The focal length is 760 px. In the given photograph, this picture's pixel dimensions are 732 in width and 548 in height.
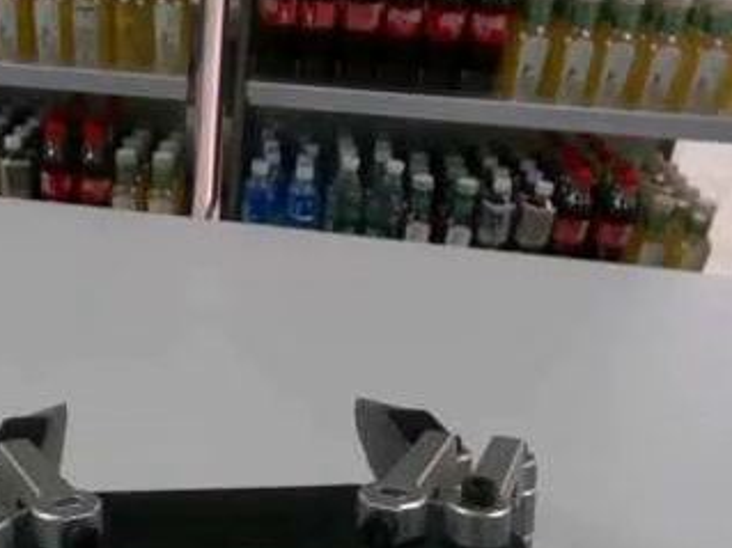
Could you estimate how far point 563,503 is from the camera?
35.7cm

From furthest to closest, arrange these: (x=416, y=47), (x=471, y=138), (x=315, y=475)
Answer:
(x=471, y=138) > (x=416, y=47) > (x=315, y=475)

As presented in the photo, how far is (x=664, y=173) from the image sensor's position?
1.564 meters

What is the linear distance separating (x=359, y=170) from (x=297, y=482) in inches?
45.59

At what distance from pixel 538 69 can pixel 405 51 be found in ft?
0.730

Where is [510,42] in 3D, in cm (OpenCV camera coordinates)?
(23.3, -38.5, 134.7)

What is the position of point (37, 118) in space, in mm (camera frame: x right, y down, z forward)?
(-668, -321, 1478)

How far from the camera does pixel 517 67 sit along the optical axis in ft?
4.424

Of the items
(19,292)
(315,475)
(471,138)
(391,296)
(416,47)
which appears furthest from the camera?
(471,138)

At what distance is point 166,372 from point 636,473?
237 millimetres

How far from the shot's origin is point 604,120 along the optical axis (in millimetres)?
1362

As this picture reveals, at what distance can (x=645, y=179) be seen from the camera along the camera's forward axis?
1.529 metres

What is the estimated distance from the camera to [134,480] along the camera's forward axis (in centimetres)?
31.9

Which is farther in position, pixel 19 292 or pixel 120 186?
pixel 120 186

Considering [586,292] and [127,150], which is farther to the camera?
[127,150]

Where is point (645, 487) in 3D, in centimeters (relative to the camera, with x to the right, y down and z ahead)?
(12.8, 10.0, 37.6)

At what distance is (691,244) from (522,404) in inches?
46.16

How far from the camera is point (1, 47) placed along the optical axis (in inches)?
50.18

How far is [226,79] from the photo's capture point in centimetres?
124.8

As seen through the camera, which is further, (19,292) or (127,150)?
(127,150)

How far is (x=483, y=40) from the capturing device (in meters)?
1.337

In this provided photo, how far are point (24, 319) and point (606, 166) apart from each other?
127.4cm

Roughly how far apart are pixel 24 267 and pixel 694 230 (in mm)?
1283
